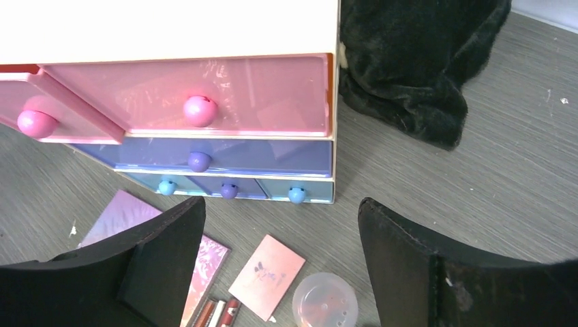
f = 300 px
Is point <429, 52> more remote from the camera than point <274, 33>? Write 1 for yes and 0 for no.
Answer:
1
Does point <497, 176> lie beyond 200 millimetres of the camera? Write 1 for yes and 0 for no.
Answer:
1
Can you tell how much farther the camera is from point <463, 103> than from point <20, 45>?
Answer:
about 189 millimetres
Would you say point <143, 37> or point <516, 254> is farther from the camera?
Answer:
point <516, 254>
